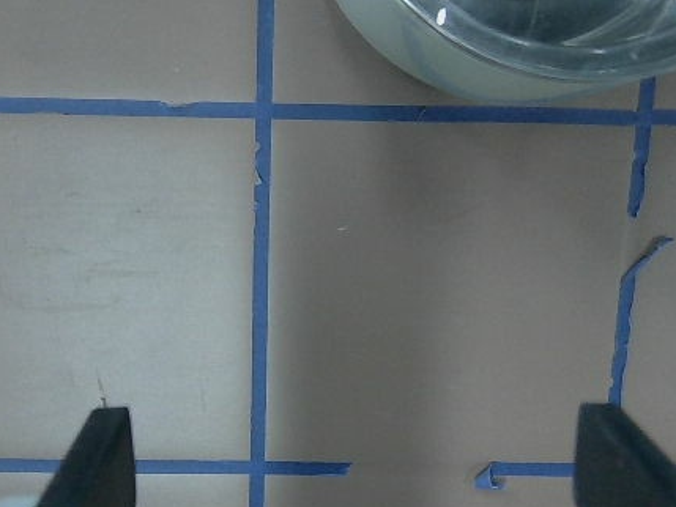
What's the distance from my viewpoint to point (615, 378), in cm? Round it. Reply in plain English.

From the viewpoint of this photo, point (615, 378) is 51 centimeters away.

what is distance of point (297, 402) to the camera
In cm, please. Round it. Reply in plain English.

Point (297, 402) has a depth from the camera of 49 centimeters.

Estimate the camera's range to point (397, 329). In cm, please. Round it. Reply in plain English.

From where the picture was taken, point (397, 329) is about 49 centimeters away.

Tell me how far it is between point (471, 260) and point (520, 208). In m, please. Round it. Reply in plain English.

Between point (471, 260) and point (520, 208), the distance is 0.05 meters.

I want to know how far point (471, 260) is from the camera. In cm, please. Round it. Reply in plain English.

The camera sees point (471, 260) at a depth of 49 centimeters.

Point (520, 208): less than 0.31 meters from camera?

No

